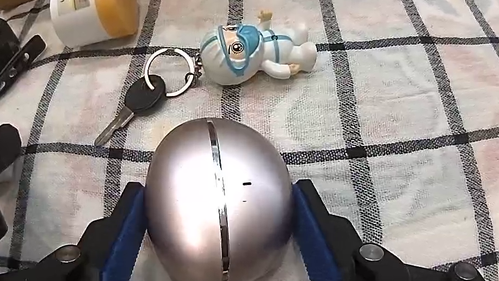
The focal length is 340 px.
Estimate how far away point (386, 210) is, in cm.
11.5
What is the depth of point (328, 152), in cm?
13.2
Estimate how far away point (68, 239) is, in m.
0.128
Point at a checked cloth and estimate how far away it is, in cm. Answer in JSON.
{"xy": [467, 117], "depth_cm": 12.7}
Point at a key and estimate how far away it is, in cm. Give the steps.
Position in the image: (141, 100)
Edge pixels: (95, 145), (162, 78)
Size in the image = √((162 - 95)² + (145 - 78)²) = 95 px
True size ≈ 4.6 cm
Depth = focal length · true size / size in the image = 340 · 4.6 / 95 = 16.5 cm
